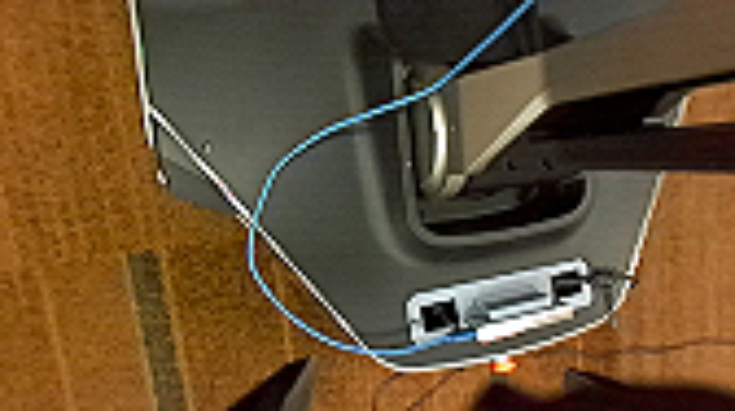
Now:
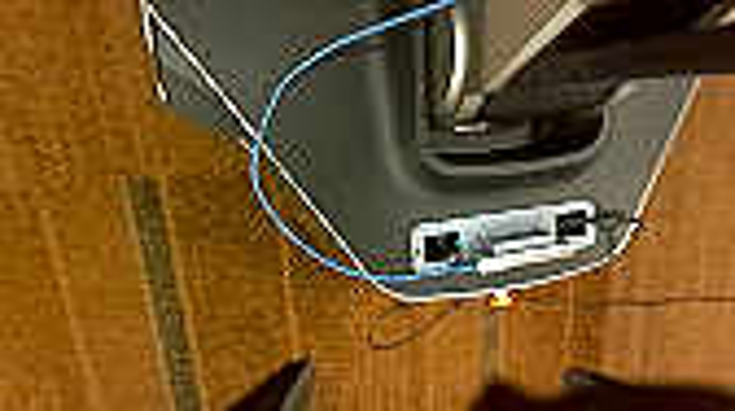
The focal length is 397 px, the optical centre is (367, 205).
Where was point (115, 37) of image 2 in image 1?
[120, 120]
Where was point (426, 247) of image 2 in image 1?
[423, 316]
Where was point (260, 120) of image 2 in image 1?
[255, 201]
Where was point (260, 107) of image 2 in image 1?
[255, 188]
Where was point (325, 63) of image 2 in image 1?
[316, 148]
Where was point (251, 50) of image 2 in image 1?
[245, 139]
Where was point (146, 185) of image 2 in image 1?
[146, 259]
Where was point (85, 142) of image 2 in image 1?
[87, 220]
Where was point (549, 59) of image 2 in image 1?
[523, 145]
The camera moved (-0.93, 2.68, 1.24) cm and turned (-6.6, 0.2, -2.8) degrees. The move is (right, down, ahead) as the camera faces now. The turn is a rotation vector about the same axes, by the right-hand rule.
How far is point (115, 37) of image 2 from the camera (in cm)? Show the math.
Same point in image 1: (120, 120)
Lens distortion: small
With the camera's turn undone = (120, 120) rotated by (6.6, -0.2, 2.8) degrees = (115, 58)
Disparity in y = 58 - 37 = 21 px
Pixels from centre = 58 - 205 = -147 px
Depth = (focal length · move down - pixels from centre · move ahead) / disparity = (397 · 2.68 - (-147) · 1.24) / 21 = (1063.96 - (-182.28)) / 21 = 1246.24 / 21 = 59.3 cm
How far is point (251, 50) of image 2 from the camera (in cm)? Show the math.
Same point in image 1: (245, 139)
Lens distortion: small
With the camera's turn undone = (245, 139) rotated by (6.6, -0.2, 2.8) degrees = (245, 85)
Disparity in y = 85 - 50 = 35 px
Pixels from centre = 85 - 205 = -120 px
Depth = (focal length · move down - pixels from centre · move ahead) / disparity = (397 · 2.68 - (-120) · 1.24) / 35 = (1063.96 - (-148.8)) / 35 = 1212.76 / 35 = 34.7 cm
